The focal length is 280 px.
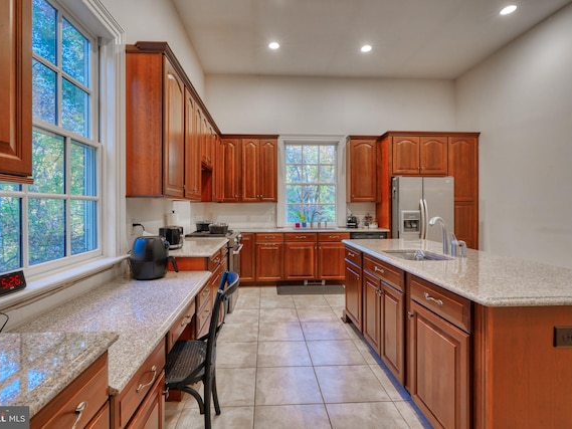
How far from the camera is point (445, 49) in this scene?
426cm

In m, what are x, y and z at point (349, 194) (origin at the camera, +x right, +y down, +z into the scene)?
(1.11, -0.35, 5.01)

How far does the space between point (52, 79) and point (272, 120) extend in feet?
12.3

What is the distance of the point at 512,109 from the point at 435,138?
974 mm

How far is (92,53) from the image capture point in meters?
1.88

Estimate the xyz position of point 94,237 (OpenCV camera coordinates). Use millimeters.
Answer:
(-1295, 157, 1901)

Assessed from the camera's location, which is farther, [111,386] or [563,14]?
[563,14]

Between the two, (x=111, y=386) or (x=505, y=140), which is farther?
(x=505, y=140)

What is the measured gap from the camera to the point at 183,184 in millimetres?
2514

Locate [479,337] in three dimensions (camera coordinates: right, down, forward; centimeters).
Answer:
(84, 54, 126)

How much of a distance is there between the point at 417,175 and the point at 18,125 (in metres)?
4.73

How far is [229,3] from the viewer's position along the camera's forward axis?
10.6ft

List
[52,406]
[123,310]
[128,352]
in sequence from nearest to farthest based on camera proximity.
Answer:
[52,406]
[128,352]
[123,310]

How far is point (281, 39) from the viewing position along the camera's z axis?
12.9ft

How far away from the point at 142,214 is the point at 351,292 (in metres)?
2.17

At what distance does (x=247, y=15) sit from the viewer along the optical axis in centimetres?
342

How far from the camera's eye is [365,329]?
2.56 meters

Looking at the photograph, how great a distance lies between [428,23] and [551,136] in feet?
6.62

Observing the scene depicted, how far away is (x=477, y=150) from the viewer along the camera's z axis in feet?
15.2

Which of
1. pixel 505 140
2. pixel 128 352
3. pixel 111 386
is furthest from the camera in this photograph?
pixel 505 140

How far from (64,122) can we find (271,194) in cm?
338

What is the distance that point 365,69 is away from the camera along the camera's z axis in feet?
15.9

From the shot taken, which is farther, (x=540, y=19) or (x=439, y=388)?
(x=540, y=19)
